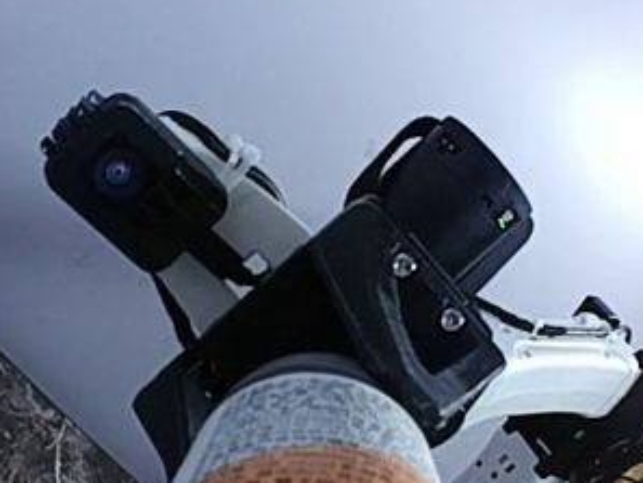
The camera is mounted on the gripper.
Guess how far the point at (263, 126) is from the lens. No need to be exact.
71 cm

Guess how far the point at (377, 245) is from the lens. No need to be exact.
20 cm

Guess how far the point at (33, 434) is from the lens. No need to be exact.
61 cm

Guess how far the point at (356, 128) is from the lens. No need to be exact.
72 cm

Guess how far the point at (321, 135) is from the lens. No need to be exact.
72 cm

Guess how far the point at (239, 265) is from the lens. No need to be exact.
23 cm

